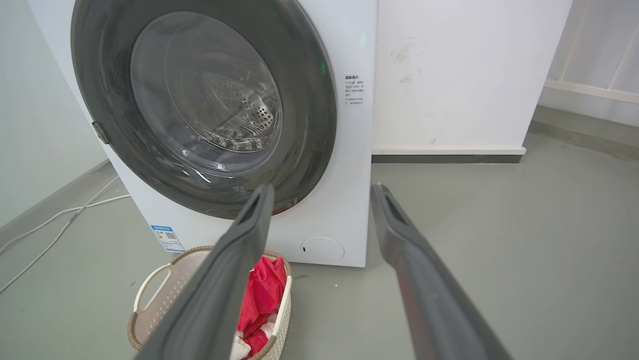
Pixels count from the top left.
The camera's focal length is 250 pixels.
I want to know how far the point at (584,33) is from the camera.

Approx. 104.6 cm

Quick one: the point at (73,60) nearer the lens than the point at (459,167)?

Yep

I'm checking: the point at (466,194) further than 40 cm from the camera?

Yep

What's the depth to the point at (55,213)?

Approx. 102.5 cm

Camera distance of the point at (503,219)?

Approx. 79.1 cm

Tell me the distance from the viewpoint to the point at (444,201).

Approx. 89.2 cm

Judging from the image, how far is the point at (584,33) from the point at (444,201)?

Approx. 108.0 cm

